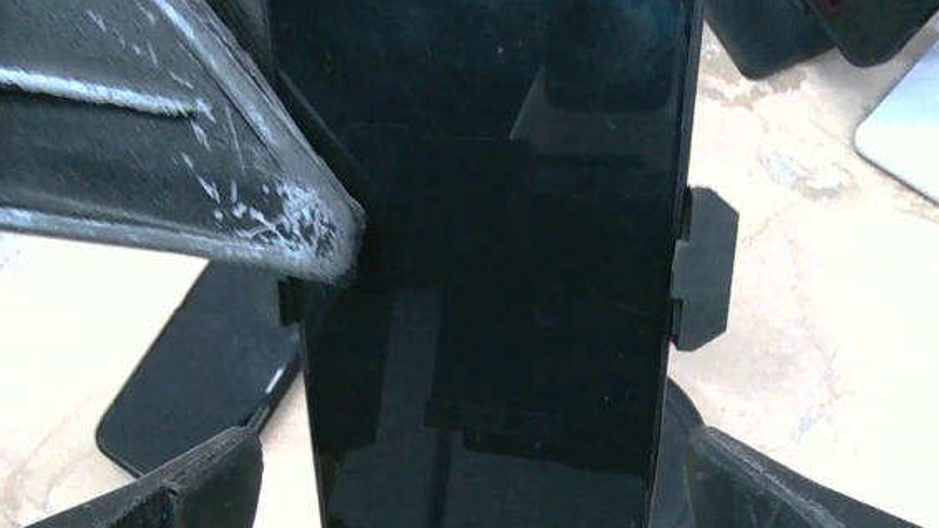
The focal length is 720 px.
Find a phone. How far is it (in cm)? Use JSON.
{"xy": [503, 92], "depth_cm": 11.4}
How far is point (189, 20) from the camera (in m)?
0.110
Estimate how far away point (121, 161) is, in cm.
11.8
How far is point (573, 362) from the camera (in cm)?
12.8
